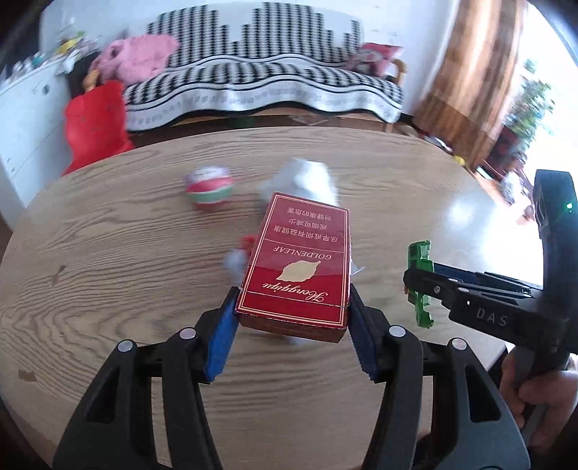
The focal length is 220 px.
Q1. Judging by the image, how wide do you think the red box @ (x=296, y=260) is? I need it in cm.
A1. 5.5 cm

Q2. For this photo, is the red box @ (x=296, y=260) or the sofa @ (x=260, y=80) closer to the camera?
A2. The red box

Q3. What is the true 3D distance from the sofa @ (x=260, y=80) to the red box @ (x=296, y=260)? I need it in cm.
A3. 94.0 cm

